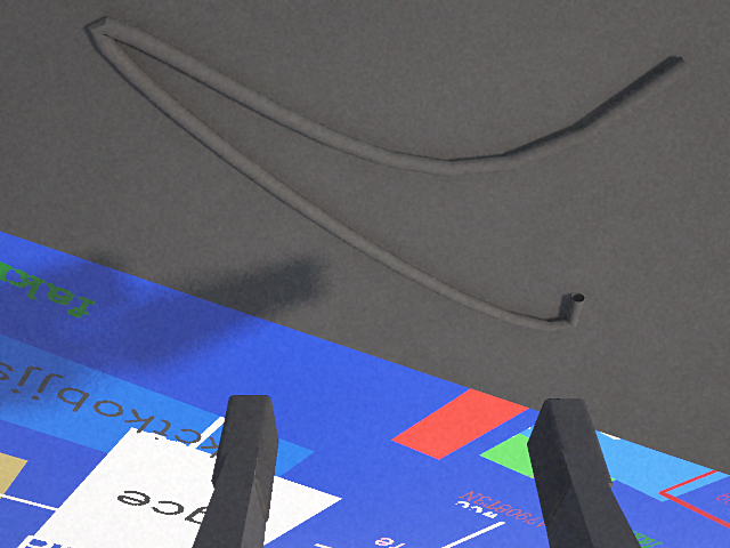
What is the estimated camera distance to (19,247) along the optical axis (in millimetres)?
197

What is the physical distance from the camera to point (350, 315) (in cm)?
22.0

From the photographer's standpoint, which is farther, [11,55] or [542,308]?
[542,308]

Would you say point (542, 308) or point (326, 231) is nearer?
point (326, 231)

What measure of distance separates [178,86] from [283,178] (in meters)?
0.040

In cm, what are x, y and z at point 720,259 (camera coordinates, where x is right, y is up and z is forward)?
(12.7, 0.5, 19.9)

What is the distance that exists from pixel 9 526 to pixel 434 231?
355mm

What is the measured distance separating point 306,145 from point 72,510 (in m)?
0.304

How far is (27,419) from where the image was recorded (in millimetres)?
274

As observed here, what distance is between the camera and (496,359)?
0.785 feet

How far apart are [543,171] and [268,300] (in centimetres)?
11.0

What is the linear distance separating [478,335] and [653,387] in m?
0.092

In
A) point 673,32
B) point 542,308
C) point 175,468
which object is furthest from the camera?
point 175,468

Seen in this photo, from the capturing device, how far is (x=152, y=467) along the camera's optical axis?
0.307 meters

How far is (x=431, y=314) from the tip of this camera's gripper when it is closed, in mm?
94

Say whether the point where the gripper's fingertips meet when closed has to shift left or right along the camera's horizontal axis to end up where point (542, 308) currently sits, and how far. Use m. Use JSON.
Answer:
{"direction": "right", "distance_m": 0.060}

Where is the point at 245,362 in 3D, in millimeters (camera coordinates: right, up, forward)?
(-52, -38, 242)

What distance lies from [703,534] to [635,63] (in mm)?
350

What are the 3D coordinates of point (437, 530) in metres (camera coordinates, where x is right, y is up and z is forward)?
(0.047, -0.167, 0.365)

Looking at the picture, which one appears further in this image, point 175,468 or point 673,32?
point 175,468

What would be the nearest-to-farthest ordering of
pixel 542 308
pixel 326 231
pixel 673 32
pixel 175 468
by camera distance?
pixel 673 32 < pixel 326 231 < pixel 542 308 < pixel 175 468

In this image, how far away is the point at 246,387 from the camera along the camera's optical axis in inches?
10.04

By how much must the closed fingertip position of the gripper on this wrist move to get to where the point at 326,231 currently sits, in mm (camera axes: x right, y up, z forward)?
(-22, 49, 61)

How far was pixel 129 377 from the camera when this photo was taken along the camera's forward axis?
0.819ft

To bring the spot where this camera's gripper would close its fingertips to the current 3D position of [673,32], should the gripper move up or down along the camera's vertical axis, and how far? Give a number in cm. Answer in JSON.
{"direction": "up", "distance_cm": 9.7}

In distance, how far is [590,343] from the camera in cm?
23.2

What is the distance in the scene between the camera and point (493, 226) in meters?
0.189
